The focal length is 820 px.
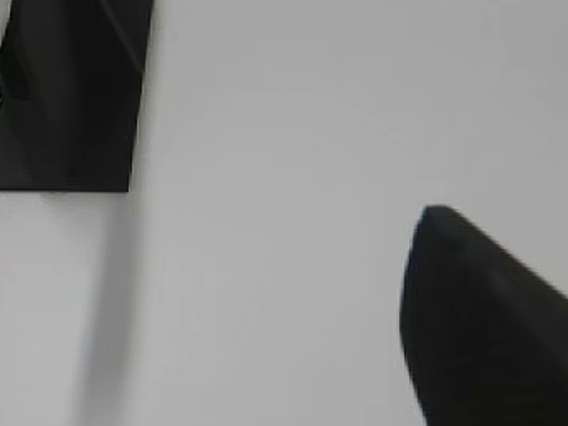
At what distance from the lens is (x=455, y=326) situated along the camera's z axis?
0.106 m

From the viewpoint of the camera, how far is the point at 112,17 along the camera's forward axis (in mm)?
416

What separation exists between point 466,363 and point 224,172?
1.065 feet

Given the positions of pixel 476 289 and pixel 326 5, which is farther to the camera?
pixel 326 5

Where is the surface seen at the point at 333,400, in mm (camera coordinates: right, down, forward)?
(20, 78, 363)

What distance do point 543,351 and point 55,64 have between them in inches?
12.69

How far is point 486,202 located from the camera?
41.7cm

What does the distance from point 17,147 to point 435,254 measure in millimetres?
353

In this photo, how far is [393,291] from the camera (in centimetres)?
39.0

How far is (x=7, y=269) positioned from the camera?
39.1 cm

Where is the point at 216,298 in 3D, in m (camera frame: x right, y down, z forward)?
(-0.031, 0.039, 0.385)

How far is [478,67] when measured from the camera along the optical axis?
1.522 ft

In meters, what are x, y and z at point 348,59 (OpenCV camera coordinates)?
(0.037, -0.087, 0.465)

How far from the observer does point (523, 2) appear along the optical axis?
1.613ft

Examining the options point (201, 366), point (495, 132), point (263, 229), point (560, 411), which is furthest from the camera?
point (495, 132)

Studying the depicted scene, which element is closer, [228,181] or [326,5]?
[228,181]

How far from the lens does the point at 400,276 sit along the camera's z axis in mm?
394

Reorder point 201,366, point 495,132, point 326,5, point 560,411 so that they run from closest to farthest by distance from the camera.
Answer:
1. point 560,411
2. point 201,366
3. point 495,132
4. point 326,5

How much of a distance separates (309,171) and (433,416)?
310 millimetres

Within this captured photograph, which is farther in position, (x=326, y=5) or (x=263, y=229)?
(x=326, y=5)

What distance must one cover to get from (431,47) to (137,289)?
0.218 m

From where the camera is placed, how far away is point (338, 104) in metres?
0.447

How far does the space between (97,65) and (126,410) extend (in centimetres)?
18.6
